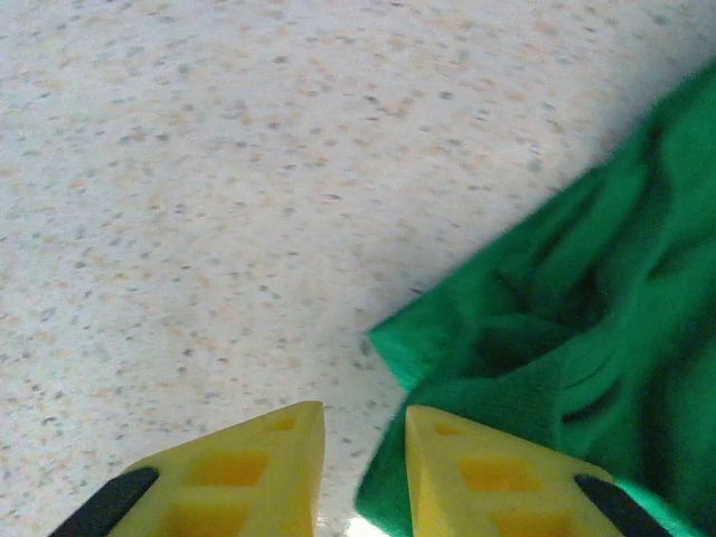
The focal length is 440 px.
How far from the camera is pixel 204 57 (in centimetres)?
15.6

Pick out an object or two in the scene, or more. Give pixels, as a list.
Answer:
- green cloth [582,336]

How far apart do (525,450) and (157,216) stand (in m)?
0.142

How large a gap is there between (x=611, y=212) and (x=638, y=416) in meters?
0.063

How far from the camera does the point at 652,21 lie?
143 millimetres

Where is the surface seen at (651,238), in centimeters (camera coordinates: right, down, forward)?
(8.5, -0.8, 12.5)

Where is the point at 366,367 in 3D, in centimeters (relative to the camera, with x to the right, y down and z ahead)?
(0.3, 3.5, 15.1)

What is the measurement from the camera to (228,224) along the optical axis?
0.511 ft

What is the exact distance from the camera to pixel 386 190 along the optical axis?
0.495 feet

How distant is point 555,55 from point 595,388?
0.357 ft

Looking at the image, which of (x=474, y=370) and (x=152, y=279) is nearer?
(x=474, y=370)

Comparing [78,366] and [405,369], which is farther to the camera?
[78,366]

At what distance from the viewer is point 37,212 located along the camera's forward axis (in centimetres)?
16.2

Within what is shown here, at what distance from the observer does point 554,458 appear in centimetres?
6.7

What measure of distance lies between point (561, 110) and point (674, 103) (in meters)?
0.032

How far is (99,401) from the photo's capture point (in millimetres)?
160

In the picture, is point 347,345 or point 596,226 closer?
point 596,226

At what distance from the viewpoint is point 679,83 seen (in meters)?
0.143
